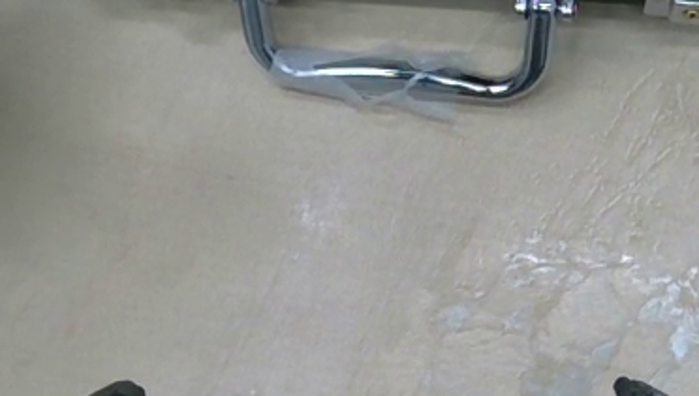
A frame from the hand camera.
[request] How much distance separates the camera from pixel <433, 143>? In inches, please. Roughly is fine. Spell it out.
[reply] twelve inches
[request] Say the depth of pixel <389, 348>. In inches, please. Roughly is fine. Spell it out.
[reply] twelve inches
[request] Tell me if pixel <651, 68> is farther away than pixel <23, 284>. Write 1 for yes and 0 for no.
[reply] 0
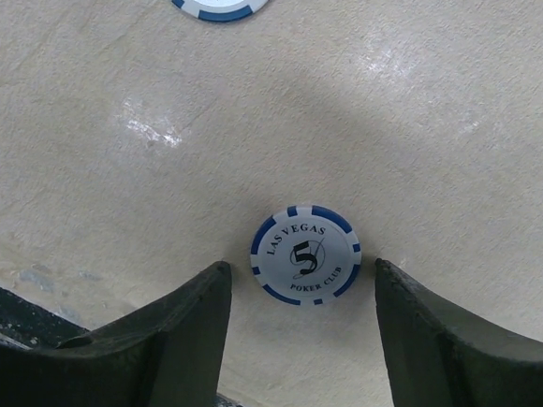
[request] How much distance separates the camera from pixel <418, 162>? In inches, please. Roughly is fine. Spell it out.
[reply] five inches
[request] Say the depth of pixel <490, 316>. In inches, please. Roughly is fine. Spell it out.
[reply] six inches
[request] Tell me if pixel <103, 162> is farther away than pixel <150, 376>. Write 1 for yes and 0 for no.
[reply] 1
